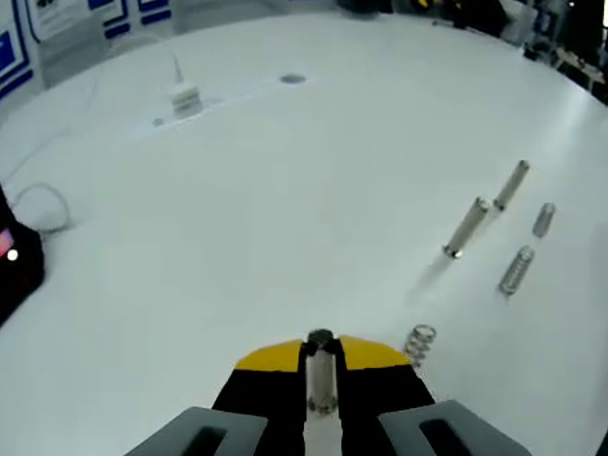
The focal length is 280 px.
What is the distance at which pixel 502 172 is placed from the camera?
270 millimetres

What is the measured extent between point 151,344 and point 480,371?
0.218 m

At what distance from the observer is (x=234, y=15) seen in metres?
0.726

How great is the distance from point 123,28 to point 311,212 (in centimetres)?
195.2

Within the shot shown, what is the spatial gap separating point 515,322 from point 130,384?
275 millimetres

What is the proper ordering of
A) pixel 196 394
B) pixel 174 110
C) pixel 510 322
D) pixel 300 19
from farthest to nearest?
pixel 300 19 → pixel 174 110 → pixel 510 322 → pixel 196 394

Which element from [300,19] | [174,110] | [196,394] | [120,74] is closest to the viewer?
[196,394]

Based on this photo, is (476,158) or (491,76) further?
(491,76)

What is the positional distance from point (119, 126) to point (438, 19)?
64.21 inches

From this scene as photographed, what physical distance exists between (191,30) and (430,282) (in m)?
0.950

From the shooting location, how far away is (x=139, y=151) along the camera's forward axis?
11.05 inches

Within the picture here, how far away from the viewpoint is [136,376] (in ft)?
0.464

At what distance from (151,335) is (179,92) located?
0.274m

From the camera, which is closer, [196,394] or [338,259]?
[196,394]

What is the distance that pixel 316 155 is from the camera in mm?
274

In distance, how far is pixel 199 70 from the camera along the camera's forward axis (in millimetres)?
436

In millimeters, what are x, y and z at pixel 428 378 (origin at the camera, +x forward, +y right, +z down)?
(146, 76, 95)

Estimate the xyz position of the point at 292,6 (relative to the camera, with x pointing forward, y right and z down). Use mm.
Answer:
(1709, -106, -1724)

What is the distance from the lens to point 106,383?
134 mm

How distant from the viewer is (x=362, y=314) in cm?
17.5

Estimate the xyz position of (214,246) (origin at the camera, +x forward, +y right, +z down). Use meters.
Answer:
(0.207, -0.068, 0.014)

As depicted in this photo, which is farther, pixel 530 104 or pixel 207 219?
pixel 530 104

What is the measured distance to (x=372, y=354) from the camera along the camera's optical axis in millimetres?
89
